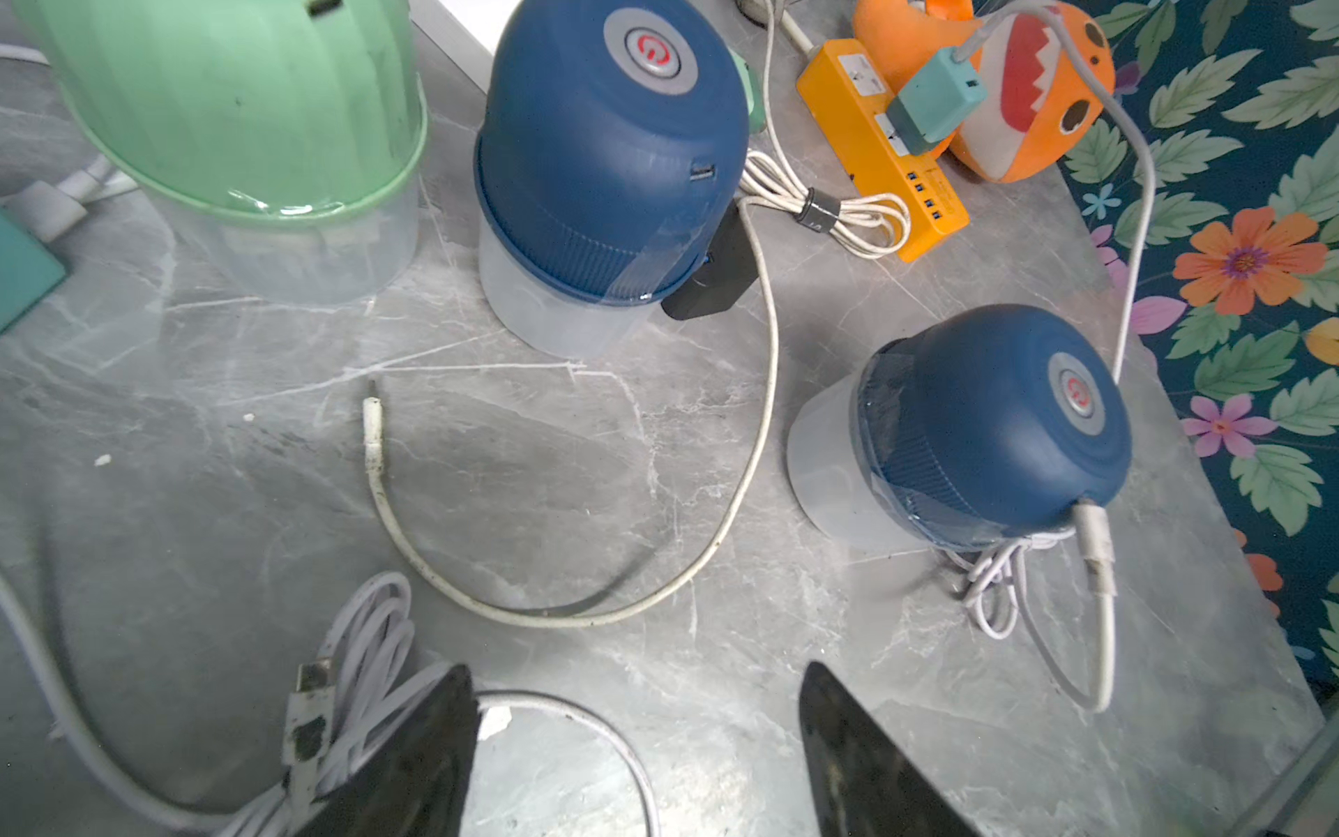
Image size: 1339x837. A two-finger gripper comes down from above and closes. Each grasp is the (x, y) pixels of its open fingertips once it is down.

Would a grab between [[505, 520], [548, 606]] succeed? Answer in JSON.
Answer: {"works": false, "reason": "misses"}

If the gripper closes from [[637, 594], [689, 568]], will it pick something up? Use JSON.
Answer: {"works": false, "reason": "too_narrow"}

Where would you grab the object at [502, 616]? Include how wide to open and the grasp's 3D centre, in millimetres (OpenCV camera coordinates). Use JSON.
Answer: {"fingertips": [[648, 551], [680, 610]], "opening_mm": 27, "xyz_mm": [7, 64, 200]}

